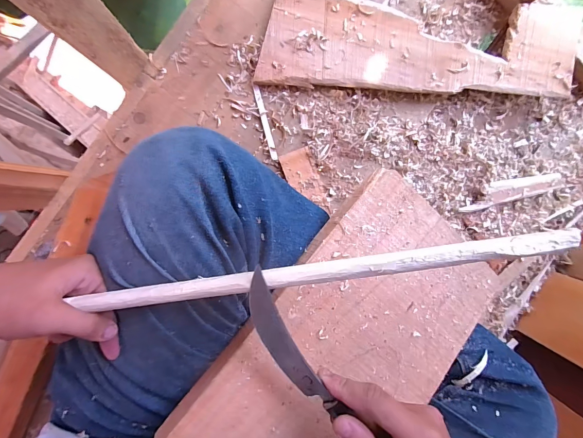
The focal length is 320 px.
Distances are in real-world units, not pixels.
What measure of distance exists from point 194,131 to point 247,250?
0.350 feet

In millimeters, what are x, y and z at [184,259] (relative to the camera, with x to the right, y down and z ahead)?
(-81, 31, 248)

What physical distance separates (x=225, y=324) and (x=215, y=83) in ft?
1.111

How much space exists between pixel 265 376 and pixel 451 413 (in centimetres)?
20.7

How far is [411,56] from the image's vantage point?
1.446 feet

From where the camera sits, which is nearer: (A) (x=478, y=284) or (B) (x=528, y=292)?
(A) (x=478, y=284)

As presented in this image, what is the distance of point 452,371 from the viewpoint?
33.4cm

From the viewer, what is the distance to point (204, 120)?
0.460 metres

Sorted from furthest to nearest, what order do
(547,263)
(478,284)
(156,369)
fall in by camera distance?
1. (547,263)
2. (478,284)
3. (156,369)

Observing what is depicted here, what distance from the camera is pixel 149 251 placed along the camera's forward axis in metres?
0.248

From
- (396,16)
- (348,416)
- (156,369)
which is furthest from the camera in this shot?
(396,16)

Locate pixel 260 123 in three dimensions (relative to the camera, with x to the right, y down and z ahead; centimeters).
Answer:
(-4.4, -14.0, 46.6)

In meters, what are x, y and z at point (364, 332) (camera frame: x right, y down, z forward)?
(0.071, 0.109, 0.305)

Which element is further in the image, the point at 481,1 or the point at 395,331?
the point at 481,1

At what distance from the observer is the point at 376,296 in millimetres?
309

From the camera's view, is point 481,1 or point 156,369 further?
point 481,1

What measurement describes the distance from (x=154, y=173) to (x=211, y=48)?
0.295 m

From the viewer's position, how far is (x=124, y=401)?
30.5cm

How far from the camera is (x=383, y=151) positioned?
47.8 cm

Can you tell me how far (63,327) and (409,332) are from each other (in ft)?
0.968

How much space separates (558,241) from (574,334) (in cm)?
39.1

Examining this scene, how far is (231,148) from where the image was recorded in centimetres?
26.8

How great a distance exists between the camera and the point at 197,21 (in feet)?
1.448
